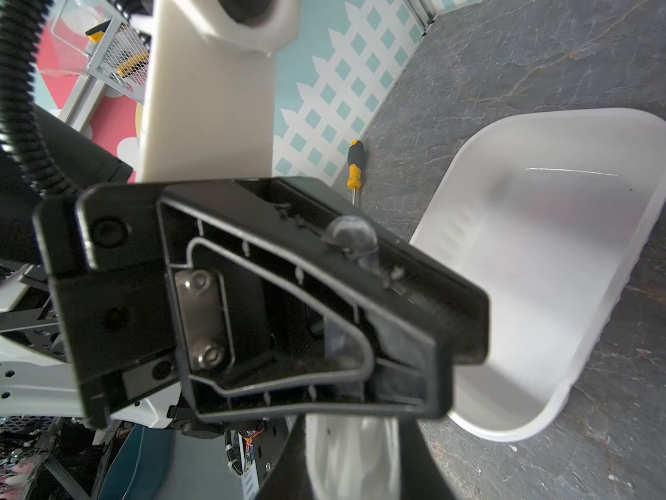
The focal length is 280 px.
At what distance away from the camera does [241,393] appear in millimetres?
78

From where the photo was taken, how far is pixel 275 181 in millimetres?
98

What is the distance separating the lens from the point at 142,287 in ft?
0.282

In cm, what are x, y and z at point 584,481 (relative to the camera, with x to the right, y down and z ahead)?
(17.2, 14.7, 18.3)

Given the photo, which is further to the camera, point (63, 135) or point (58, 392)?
point (58, 392)

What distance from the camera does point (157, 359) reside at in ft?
0.312

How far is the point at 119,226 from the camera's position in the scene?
0.259 ft

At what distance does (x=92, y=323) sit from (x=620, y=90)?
1.374 ft

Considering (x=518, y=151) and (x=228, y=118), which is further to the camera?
(x=518, y=151)

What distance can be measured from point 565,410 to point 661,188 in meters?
0.157

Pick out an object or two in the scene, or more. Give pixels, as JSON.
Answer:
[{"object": "white cloth", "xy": [349, 459]}]

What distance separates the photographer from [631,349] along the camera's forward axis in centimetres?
18.7

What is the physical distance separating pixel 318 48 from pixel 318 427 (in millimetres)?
674

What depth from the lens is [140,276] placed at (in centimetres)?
8.5

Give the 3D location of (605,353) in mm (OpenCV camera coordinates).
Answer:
(203, 71, 196)

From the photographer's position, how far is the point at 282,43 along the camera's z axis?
98mm

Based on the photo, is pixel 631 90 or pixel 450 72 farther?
pixel 450 72
